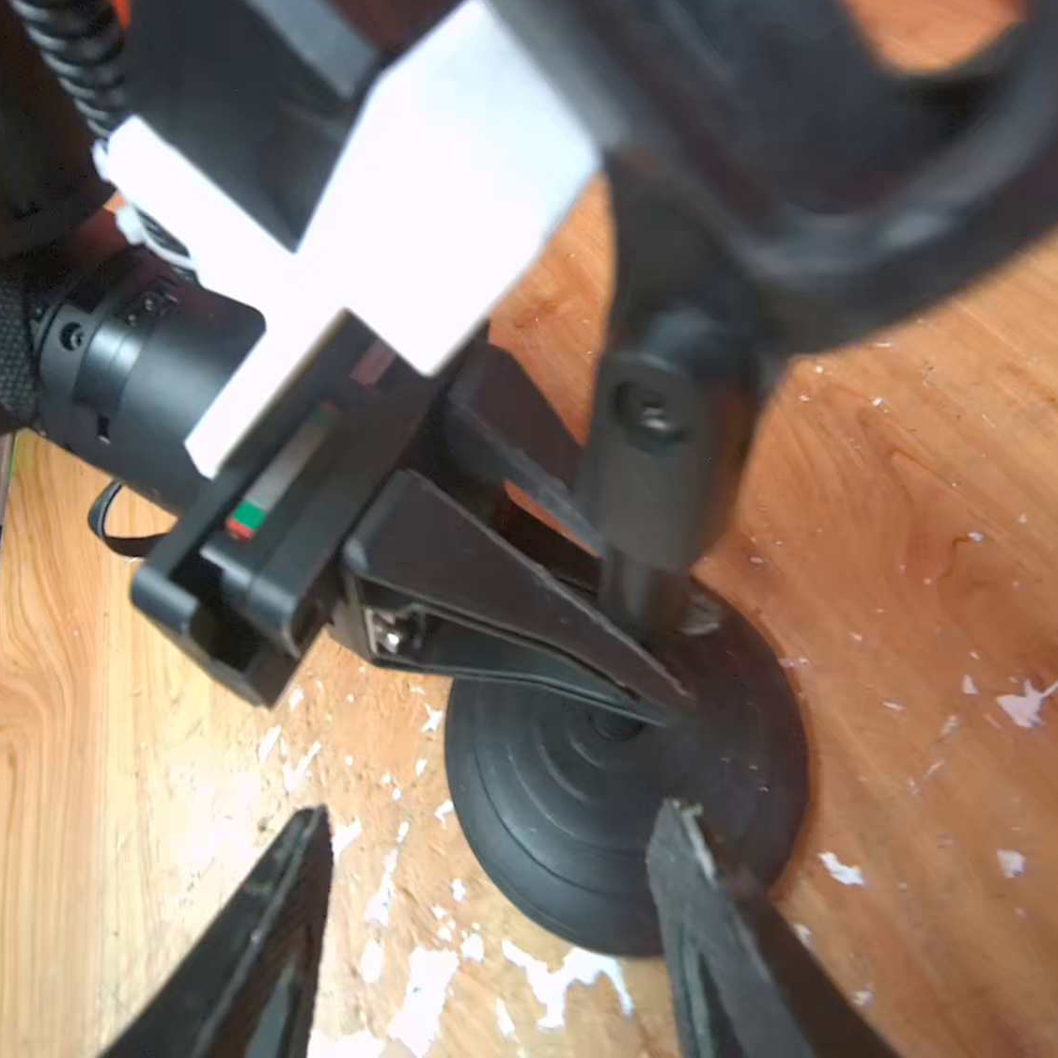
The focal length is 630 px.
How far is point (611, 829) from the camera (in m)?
0.185
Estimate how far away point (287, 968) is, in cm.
6.6
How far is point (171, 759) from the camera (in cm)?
23.1
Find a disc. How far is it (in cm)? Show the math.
Location: (562, 778)
Edges: (468, 839), (807, 751)
Size in pixels = √((807 - 468)² + (839 - 751)²) = 350 px
Actual size ≈ 10.6 cm
Depth = focal length · actual size / size in pixels = 630 · 10.6 / 350 = 19.1 cm
